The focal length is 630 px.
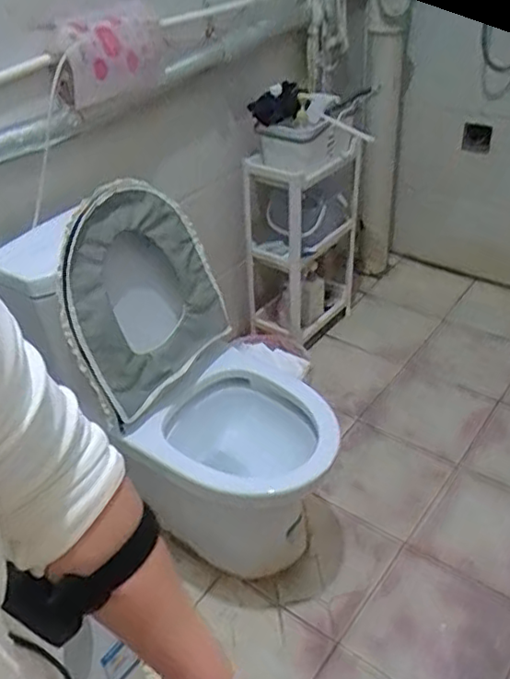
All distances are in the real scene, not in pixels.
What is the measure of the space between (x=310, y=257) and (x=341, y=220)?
15.5 cm

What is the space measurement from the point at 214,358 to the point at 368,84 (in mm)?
1213

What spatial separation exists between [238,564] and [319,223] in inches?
47.12

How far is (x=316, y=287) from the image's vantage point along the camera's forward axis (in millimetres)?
2261

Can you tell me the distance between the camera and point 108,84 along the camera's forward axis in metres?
1.396

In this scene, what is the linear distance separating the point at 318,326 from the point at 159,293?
982mm

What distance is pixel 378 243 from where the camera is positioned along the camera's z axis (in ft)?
8.940

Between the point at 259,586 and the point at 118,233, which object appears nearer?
the point at 118,233

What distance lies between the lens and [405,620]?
1422 mm

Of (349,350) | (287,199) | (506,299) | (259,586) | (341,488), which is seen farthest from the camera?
(506,299)

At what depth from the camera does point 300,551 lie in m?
1.482

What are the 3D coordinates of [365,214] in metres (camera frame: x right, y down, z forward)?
(0.458, -0.516, 2.635)

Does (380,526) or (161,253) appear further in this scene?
(380,526)

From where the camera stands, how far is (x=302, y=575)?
59.68 inches

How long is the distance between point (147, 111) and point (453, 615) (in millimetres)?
1388

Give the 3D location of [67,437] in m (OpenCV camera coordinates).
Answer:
(-0.119, 0.062, 0.399)

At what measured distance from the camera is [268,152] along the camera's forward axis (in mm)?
1926

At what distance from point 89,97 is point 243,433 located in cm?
83.6

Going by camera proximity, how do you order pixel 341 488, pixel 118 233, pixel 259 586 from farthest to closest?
pixel 341 488, pixel 259 586, pixel 118 233

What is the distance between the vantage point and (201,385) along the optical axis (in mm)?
1502

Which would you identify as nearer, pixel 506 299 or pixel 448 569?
pixel 448 569

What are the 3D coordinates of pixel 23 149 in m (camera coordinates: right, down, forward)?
(-0.497, -0.408, 1.350)

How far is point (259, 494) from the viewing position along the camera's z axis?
4.107 feet
